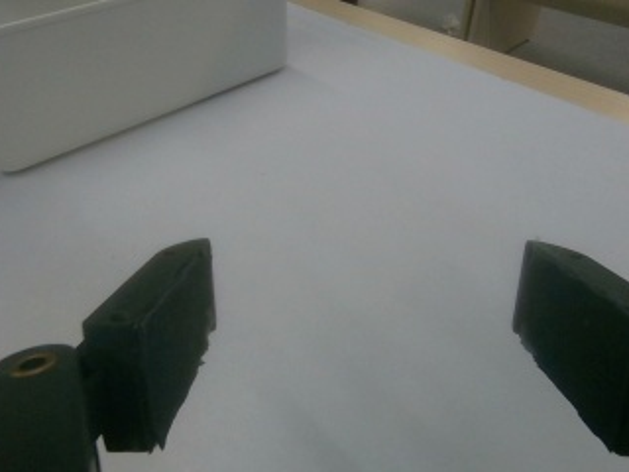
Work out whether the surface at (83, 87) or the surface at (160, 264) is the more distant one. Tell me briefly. The surface at (83, 87) is the more distant one.
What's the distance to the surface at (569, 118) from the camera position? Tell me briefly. Estimated at 0.339 meters.
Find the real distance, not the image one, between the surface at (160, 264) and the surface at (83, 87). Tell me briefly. approx 0.279 meters
